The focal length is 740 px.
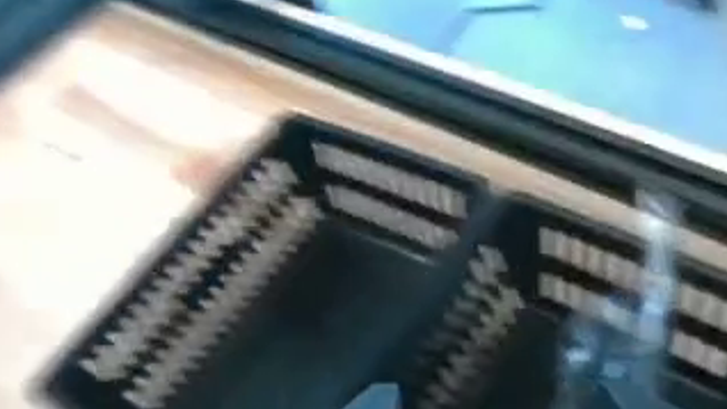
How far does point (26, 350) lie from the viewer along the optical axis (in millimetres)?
363

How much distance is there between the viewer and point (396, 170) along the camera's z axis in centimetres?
31.1

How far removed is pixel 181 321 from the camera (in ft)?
1.026

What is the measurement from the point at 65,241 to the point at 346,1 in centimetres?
168.9

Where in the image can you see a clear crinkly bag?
(593, 385)

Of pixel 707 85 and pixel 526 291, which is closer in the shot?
pixel 526 291

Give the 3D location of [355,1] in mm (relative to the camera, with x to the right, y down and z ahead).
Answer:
(-14, -520, 1987)

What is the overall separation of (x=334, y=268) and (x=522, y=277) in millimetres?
94

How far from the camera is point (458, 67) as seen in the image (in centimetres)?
38.0

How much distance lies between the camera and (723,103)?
1.413 meters

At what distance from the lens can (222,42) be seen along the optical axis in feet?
1.575

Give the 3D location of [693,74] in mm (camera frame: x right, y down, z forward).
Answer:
(676, -267, 1486)

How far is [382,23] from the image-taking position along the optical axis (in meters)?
1.897

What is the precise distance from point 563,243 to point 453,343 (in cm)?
5.4

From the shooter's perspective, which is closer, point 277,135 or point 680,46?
point 277,135

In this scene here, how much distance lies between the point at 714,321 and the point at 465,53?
1553 millimetres

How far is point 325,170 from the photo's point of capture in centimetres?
34.0

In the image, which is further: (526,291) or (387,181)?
(387,181)
